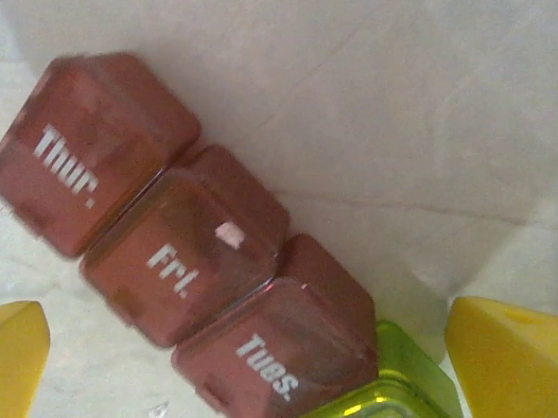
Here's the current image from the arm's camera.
If the camera turned toward the containers @ x=185, y=271 and badly overshot, from which edge of the view would the containers @ x=185, y=271 leave, left or right? Return JSON.
Answer: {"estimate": "right"}
If the photo were flipped vertically, which side would the containers @ x=185, y=271 be on, right or left? Return JSON.
Answer: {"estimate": "left"}
